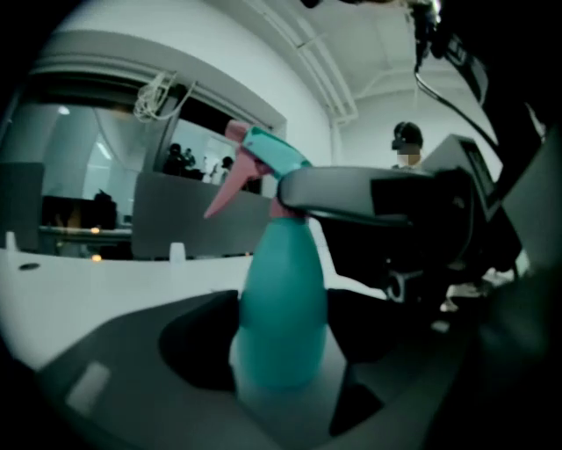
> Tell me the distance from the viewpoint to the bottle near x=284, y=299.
It's about 65 millimeters away.
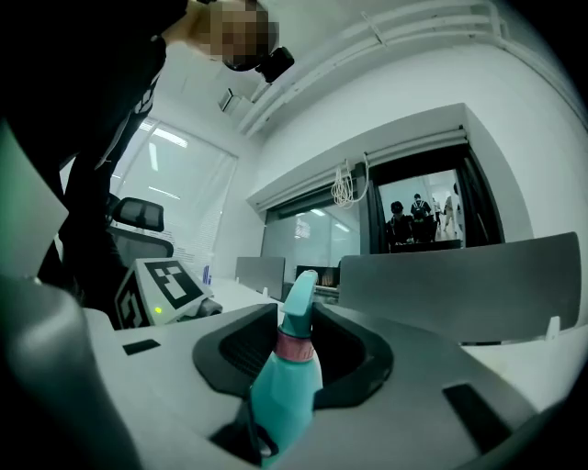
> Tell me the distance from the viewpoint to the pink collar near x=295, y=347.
It's about 83 millimeters away.
